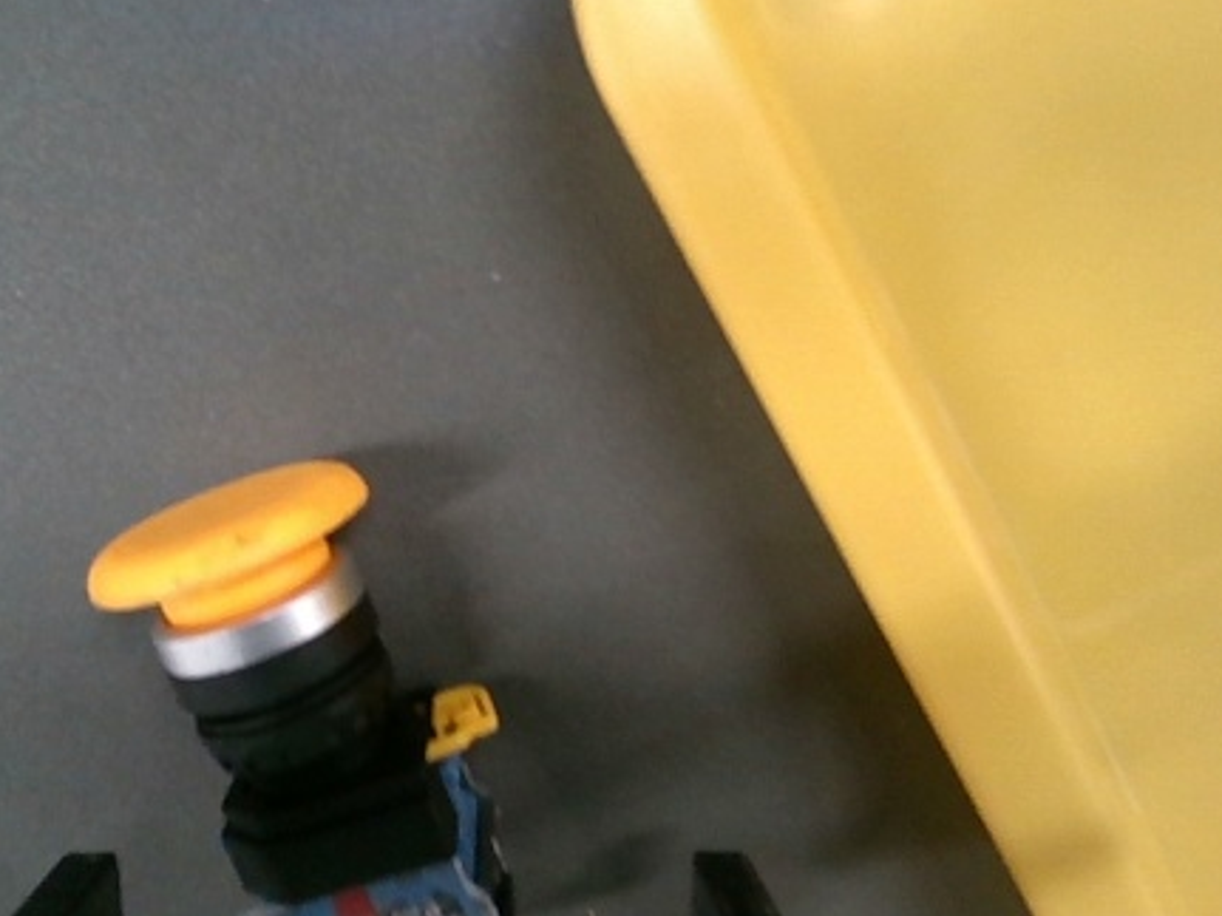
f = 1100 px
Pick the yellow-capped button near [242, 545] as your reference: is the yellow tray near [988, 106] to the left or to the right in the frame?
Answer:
right
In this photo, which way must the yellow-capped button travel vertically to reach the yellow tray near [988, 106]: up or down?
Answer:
up
